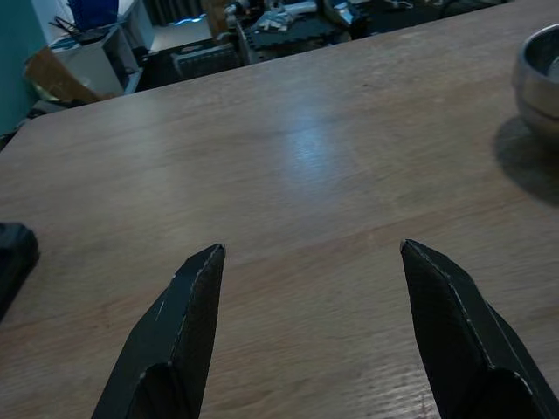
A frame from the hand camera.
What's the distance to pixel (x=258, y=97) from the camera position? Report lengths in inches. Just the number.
16.6
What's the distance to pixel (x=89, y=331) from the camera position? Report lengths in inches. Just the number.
8.3
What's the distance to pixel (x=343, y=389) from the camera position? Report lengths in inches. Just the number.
6.2
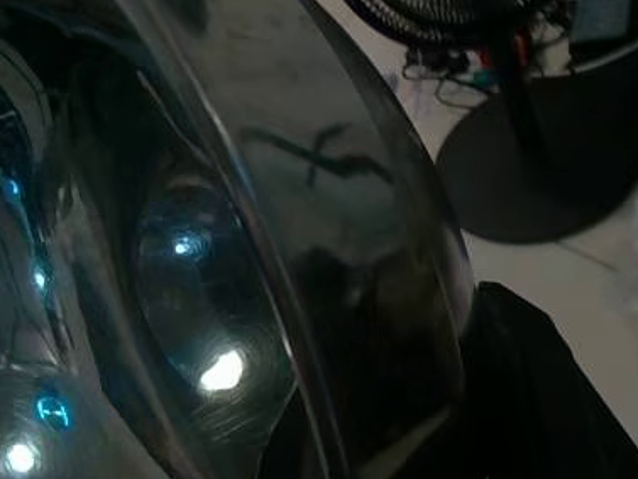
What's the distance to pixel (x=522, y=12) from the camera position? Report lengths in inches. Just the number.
28.6
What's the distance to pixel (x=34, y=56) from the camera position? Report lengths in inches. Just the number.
5.6
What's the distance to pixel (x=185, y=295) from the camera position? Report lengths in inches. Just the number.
5.8
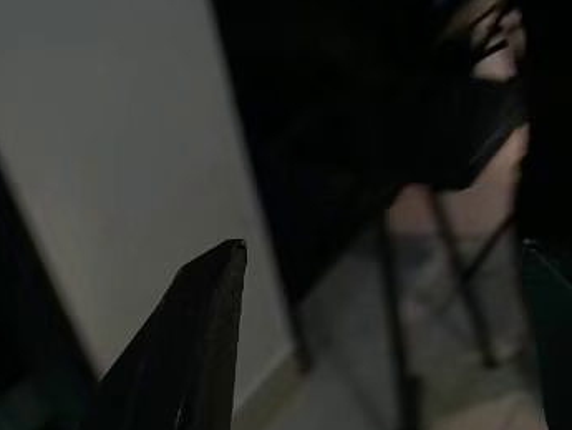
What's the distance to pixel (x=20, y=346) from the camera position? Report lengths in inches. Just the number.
36.3
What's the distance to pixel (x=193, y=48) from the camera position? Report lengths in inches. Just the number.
33.9
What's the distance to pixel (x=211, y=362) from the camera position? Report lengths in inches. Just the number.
3.3
